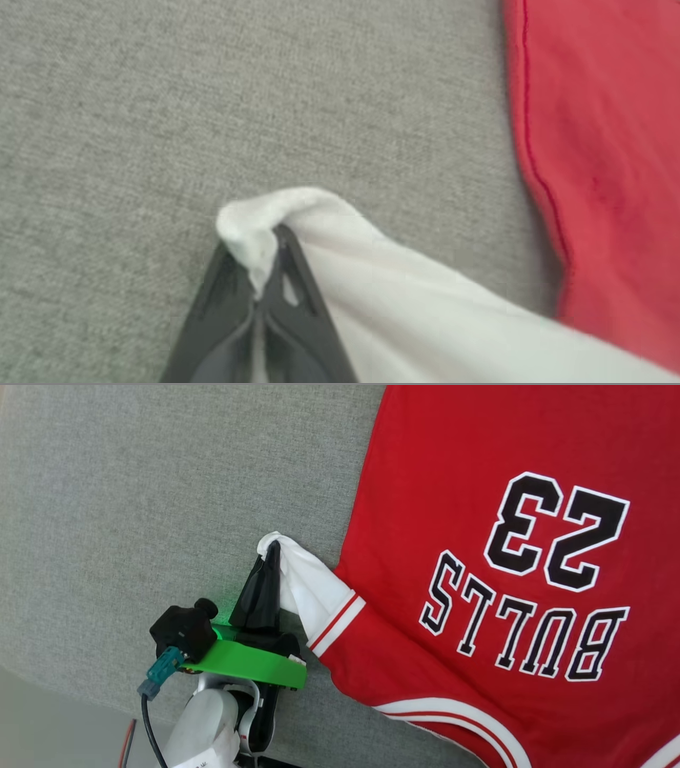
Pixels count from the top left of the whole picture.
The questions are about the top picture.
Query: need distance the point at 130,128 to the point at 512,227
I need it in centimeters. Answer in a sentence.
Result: The real-world distance between the point at 130,128 and the point at 512,227 is approximately 9.6 centimeters.
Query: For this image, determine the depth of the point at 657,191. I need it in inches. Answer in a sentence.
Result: In camera coordinates, the point at 657,191 has a depth of 6.0 inches.
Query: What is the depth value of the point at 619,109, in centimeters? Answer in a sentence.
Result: The point at 619,109 sits 17.5 centimeters from the camera.
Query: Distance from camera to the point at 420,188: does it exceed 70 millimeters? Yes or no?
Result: Yes
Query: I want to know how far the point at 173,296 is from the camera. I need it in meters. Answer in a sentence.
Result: From the viewpoint of this photo, the point at 173,296 is 0.093 meters away.
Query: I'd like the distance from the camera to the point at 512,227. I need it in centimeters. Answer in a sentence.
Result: The point at 512,227 lies at roughly 13.8 centimeters from the camera.
